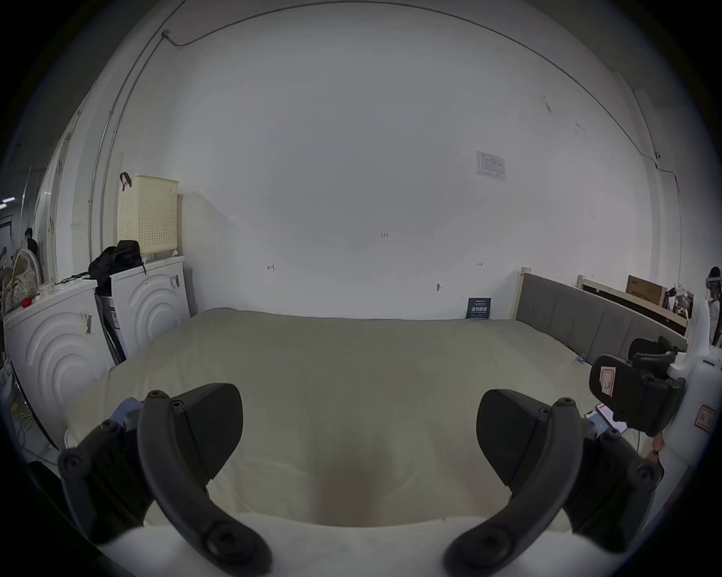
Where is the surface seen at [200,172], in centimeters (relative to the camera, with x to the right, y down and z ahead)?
(-104.2, -76.2, 98.5)

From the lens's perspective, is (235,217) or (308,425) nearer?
(308,425)

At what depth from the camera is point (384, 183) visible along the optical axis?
105.7cm

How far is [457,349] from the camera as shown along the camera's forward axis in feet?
2.714

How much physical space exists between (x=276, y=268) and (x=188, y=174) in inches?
37.79

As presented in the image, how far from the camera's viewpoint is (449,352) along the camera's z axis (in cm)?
80.0

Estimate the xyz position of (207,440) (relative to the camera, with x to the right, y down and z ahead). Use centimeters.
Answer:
(-5.5, 5.4, 5.0)

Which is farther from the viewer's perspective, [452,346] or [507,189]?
[507,189]

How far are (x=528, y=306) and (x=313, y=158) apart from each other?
4.991 ft

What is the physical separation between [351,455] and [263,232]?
1.136 metres

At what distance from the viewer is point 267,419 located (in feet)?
1.433

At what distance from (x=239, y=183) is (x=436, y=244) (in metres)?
1.210

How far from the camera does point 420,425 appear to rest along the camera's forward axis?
1.483ft

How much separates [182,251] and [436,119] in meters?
1.840

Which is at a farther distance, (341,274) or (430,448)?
(341,274)

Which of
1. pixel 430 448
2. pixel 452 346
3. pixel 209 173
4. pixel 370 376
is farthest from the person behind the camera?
pixel 209 173

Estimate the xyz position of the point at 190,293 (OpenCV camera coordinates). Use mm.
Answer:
(-1202, 29, 1181)

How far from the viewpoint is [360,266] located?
3.816ft

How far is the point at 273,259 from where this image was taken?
1.143m

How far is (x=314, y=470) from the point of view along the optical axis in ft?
1.051

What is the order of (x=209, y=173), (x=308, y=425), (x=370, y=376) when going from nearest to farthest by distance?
(x=308, y=425) → (x=370, y=376) → (x=209, y=173)

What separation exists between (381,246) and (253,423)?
99.3 cm

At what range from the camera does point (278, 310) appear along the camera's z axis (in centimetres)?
121.3
